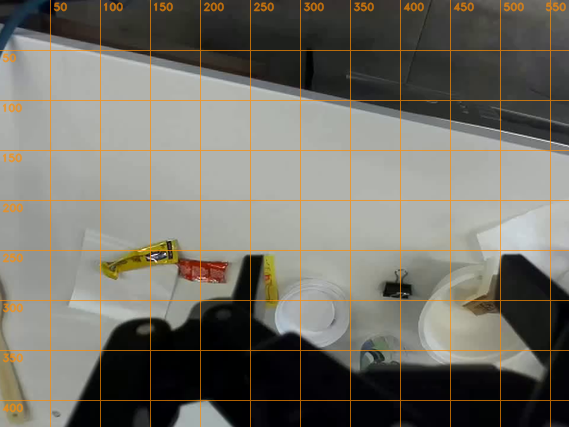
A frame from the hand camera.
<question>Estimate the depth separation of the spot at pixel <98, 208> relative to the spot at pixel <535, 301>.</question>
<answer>~0.390 m</answer>
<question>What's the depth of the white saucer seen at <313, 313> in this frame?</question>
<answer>~0.551 m</answer>
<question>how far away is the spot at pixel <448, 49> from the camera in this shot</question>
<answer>~1.133 m</answer>
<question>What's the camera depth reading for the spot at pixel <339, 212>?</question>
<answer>~0.506 m</answer>
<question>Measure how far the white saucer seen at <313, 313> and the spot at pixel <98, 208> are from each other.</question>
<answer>~0.290 m</answer>
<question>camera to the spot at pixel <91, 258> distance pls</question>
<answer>~0.554 m</answer>
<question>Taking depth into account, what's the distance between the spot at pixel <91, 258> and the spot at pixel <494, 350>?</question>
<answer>~0.514 m</answer>
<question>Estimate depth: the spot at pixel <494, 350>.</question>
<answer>~0.530 m</answer>
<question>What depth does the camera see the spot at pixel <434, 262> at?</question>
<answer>~0.529 m</answer>
